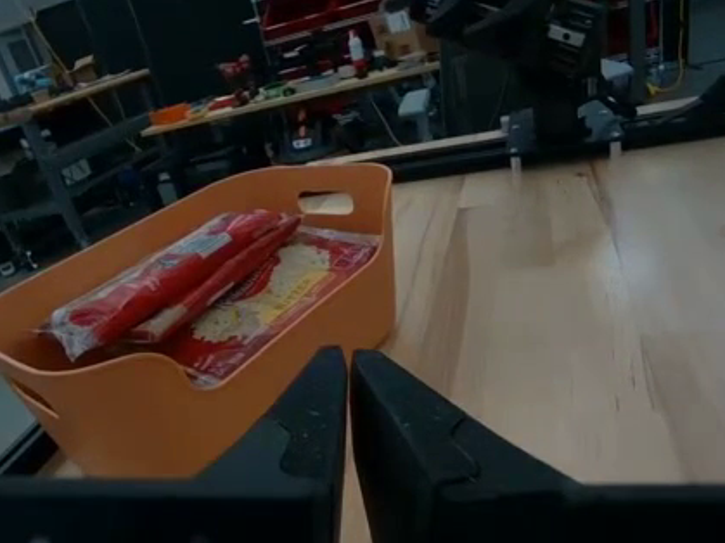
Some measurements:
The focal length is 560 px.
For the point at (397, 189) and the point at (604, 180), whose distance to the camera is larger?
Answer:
The point at (397, 189).
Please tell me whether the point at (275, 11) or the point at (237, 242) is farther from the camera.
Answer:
The point at (275, 11).
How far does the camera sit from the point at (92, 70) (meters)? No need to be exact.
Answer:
About 3.8 m.
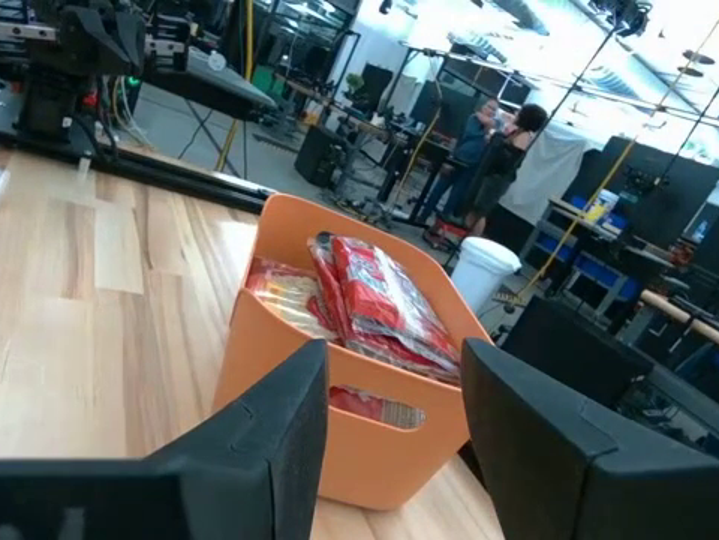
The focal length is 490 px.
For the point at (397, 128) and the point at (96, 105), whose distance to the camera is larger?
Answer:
The point at (397, 128).
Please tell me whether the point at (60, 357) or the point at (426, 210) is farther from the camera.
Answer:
The point at (426, 210).
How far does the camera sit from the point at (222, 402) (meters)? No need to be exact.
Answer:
About 0.3 m.
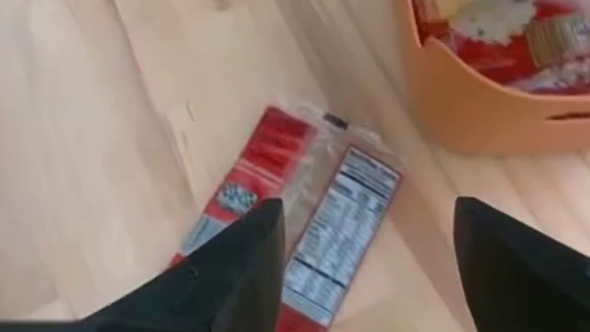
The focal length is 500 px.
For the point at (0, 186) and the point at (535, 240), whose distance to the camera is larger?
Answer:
The point at (0, 186).
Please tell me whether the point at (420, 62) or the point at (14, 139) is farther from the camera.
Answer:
The point at (14, 139).
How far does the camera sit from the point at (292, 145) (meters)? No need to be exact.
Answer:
About 0.3 m.
